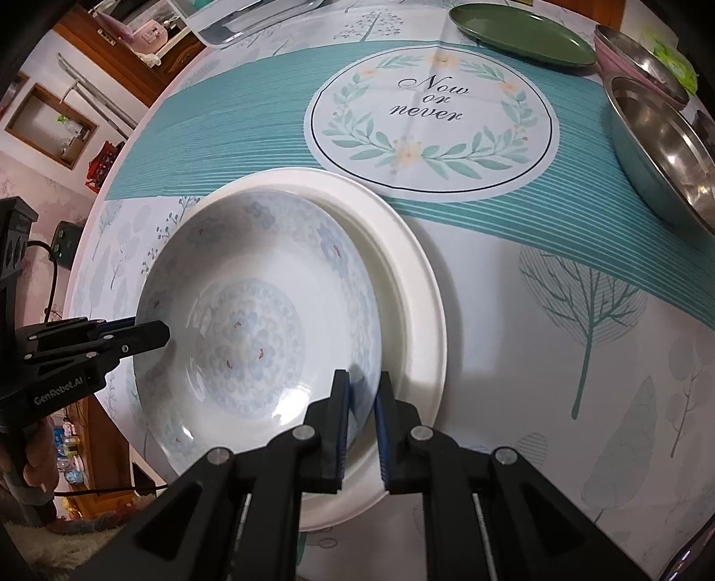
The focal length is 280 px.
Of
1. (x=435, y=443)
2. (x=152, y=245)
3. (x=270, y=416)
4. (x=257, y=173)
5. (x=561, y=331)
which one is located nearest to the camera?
(x=435, y=443)

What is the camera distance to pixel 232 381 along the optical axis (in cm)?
15.4

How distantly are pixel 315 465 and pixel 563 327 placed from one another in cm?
13.6

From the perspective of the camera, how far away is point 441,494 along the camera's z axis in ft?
0.161

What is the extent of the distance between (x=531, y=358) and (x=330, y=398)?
0.335ft

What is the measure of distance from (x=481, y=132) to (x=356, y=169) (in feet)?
0.303

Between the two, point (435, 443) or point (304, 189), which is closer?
point (435, 443)

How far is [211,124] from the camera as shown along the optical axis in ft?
0.796

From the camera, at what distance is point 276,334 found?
15.2 centimetres

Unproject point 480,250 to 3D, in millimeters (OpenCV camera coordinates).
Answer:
(67, -22, 139)

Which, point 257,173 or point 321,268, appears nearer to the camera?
point 321,268

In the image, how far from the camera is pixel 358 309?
0.419ft

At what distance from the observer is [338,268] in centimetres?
13.8

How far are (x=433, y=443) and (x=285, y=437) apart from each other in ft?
0.141

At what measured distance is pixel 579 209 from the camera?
127mm

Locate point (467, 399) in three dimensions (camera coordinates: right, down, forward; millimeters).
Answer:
(55, 54, 123)

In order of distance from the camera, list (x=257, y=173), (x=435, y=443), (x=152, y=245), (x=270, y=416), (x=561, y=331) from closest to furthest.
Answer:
(x=435, y=443) < (x=561, y=331) < (x=270, y=416) < (x=257, y=173) < (x=152, y=245)

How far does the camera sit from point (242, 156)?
0.679ft

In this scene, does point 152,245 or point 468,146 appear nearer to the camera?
point 468,146

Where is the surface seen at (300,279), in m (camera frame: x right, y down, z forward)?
(-0.032, -0.006, 0.153)

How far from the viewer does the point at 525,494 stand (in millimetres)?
47

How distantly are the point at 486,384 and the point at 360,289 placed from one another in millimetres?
79

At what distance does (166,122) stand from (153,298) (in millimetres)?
335
